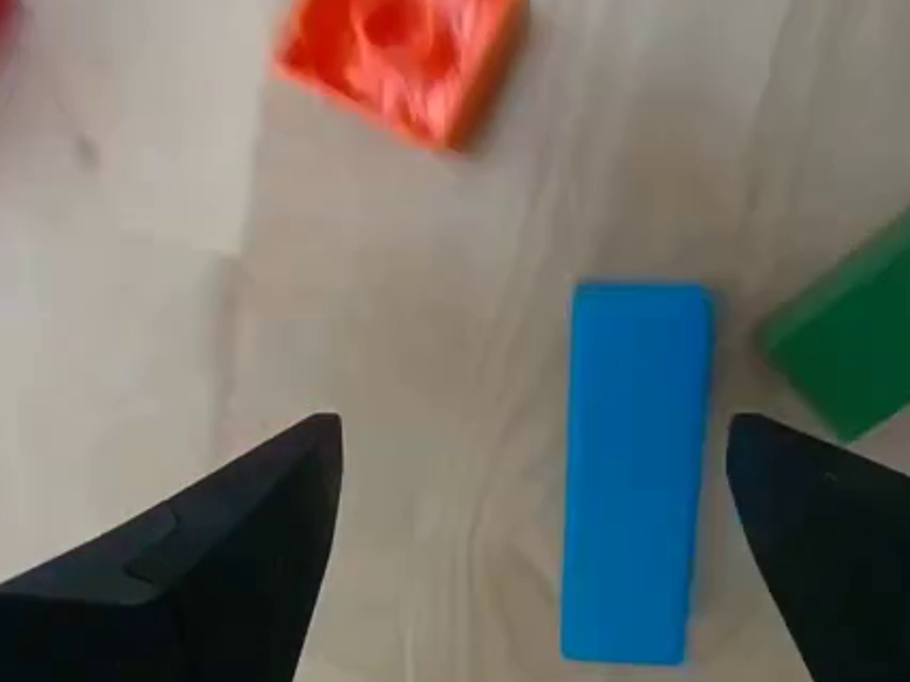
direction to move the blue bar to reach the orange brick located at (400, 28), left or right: left
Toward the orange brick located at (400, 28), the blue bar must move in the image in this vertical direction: up.
